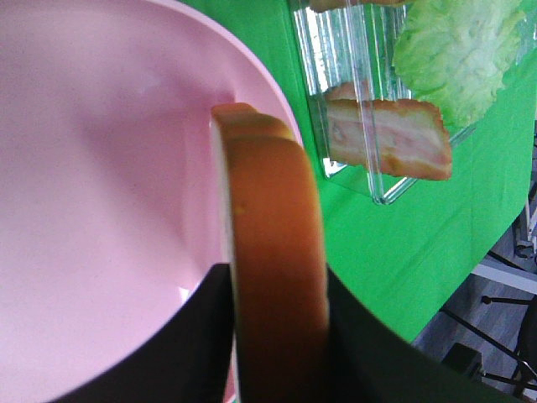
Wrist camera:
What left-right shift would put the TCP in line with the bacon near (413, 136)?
Right by 7.6 cm.
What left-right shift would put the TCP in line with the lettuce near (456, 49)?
Right by 13.5 cm.
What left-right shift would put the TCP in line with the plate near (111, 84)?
Left by 6.2 cm.
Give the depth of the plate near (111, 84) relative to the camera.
Approximately 17.0 cm.
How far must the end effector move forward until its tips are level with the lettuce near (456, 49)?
Approximately 20.1 cm.
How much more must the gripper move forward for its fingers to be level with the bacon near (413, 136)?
Approximately 10.2 cm.
